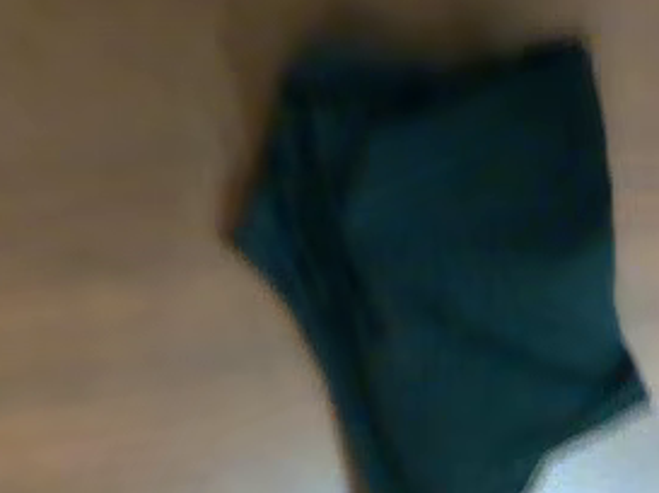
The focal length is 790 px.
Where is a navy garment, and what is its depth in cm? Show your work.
Location: (426, 223)
Edge pixels: (298, 321), (613, 272)
Apparent size = √((613 − 298)² + (321 − 272)²) = 319 px
Physical size ≈ 14.4 cm
Distance from the camera = focal length × physical size / apparent size = 790 × 14.4 / 319 = 35.7 cm
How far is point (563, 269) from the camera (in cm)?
34.2
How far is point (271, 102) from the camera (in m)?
0.316
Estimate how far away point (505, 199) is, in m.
0.331
